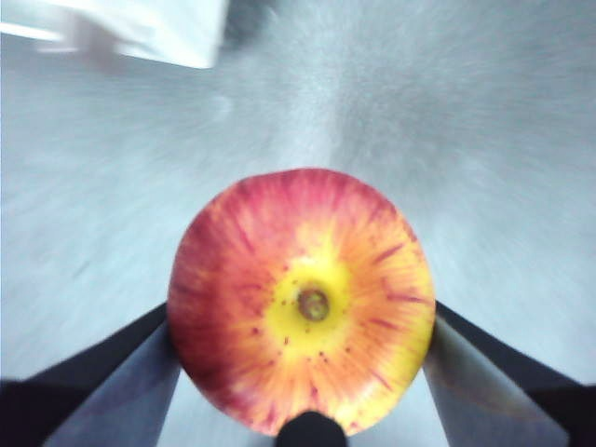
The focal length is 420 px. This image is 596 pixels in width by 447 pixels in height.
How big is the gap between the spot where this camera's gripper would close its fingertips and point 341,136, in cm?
13.1

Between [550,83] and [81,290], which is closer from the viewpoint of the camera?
[550,83]

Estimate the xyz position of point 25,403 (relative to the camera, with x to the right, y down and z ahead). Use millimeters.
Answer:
(-44, 28, 65)

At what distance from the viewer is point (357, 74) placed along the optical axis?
23.5cm

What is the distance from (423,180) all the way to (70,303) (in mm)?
224

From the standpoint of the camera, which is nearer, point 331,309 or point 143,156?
point 331,309

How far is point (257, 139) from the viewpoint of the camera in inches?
9.53

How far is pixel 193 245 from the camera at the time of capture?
3.93 inches

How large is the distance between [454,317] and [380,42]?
172 mm

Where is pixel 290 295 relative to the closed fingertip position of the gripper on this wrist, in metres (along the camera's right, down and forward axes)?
(-0.003, -0.009, -0.038)

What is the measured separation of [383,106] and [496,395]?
0.176 m

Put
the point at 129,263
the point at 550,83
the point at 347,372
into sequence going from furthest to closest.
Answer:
the point at 129,263
the point at 550,83
the point at 347,372

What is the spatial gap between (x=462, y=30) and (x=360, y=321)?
0.197m

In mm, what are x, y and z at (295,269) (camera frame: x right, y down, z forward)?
(-2, 11, 96)

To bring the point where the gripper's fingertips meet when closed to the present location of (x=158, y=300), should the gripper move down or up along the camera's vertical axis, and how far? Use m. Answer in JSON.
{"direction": "down", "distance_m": 0.021}

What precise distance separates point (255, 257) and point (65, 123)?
0.689 feet

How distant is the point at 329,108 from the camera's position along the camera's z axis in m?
0.238

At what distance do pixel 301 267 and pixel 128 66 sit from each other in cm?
20.3

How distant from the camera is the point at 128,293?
0.255m

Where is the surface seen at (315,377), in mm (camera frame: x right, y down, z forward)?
(2, 35, 94)

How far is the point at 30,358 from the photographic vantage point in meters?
0.263

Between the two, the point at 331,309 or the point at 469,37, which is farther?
the point at 469,37

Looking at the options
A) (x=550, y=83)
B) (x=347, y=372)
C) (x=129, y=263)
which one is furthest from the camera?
(x=129, y=263)

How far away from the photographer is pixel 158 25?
0.538 feet

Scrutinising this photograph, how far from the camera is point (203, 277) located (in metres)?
0.096

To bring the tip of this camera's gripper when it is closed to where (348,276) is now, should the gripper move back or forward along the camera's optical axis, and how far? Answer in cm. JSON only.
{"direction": "back", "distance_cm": 3.7}

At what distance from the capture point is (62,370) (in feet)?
0.271
